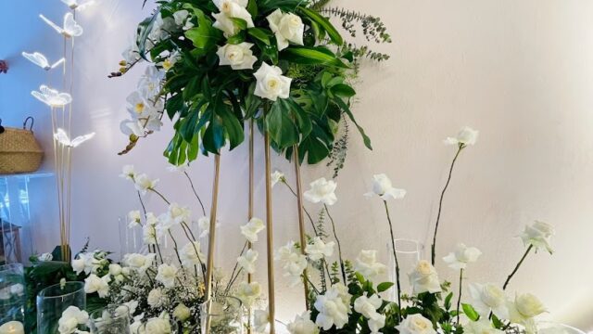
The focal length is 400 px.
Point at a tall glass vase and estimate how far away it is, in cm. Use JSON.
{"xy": [405, 263], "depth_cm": 119.2}
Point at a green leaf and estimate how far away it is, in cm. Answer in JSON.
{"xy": [312, 57], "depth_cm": 90.6}
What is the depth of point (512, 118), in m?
1.144
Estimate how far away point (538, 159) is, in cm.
115.2
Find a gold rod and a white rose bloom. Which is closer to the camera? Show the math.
Gold rod: at (300, 217), depth ~ 114.6 cm
White rose bloom: at (384, 188), depth ~ 93.0 cm
Comparison: 93.0 < 114.6
Closer to the camera: white rose bloom
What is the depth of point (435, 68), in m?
1.194
